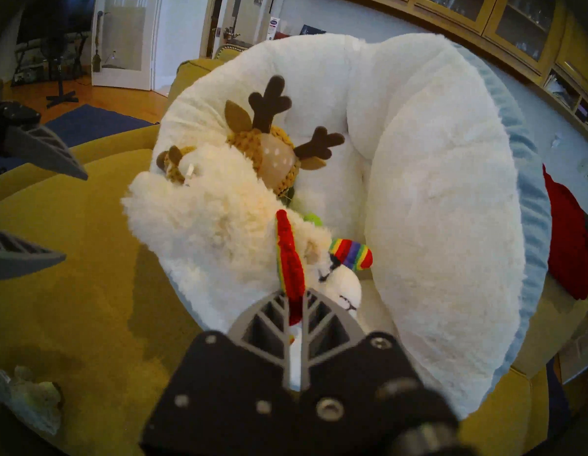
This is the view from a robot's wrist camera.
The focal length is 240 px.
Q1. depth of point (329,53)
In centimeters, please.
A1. 31.7cm.

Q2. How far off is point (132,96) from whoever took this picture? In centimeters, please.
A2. 243.3cm.

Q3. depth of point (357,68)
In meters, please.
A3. 0.317m.

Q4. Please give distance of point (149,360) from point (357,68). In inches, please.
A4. 18.7in.

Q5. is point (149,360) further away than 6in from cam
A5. Yes.

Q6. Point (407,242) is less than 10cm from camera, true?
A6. No.

